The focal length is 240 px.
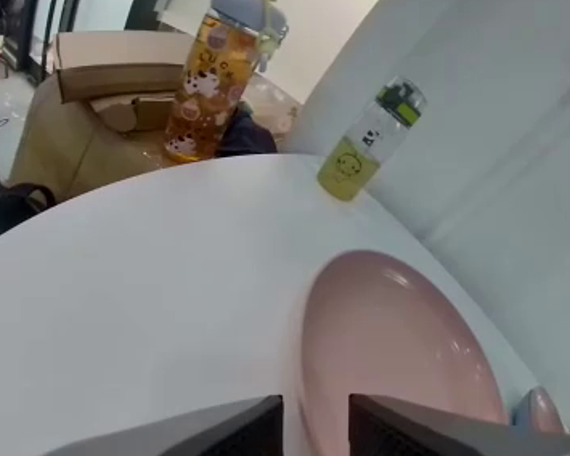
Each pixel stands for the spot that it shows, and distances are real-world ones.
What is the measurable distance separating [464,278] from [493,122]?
0.32m

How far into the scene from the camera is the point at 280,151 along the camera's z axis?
1.592 ft

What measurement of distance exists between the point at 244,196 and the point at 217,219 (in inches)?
1.93

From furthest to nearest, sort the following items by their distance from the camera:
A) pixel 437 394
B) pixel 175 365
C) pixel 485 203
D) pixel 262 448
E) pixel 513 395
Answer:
pixel 485 203 > pixel 513 395 > pixel 437 394 > pixel 175 365 > pixel 262 448

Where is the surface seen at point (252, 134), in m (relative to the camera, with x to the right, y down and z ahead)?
(-0.052, -0.149, 0.389)

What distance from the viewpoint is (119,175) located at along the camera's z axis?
26.4cm

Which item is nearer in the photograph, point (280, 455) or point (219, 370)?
point (280, 455)

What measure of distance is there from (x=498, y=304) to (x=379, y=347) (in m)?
0.48

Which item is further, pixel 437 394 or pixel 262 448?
pixel 437 394

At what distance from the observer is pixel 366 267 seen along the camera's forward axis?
21.3 centimetres

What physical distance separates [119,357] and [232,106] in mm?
271

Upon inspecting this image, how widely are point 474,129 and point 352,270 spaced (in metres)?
0.37

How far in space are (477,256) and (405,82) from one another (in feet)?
1.24

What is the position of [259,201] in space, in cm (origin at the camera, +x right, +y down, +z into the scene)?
(-2.6, -2.7, 25.4)

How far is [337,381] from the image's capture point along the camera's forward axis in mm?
142

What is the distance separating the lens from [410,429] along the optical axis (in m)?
0.05

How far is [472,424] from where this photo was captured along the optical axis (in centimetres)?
4.4

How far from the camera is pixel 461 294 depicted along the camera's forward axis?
36.4 centimetres

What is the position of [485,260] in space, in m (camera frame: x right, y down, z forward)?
(0.417, 0.051, 0.402)

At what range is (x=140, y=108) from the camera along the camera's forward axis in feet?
0.94

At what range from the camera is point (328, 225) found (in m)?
0.28

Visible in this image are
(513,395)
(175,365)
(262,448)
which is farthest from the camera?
(513,395)

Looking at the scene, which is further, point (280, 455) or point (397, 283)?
point (397, 283)
